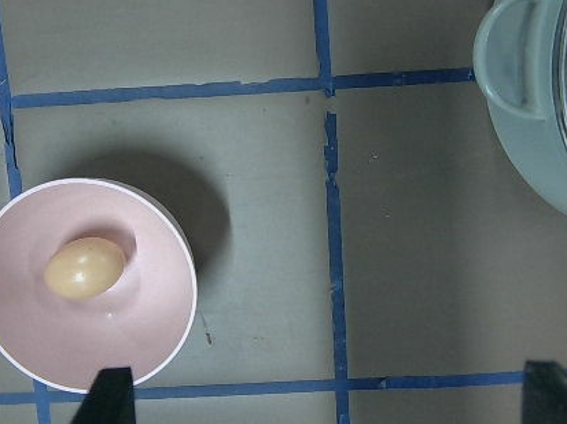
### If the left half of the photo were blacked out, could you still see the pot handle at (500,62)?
Yes

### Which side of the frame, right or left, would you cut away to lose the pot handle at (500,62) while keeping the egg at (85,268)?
Right

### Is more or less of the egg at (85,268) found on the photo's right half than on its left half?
Less

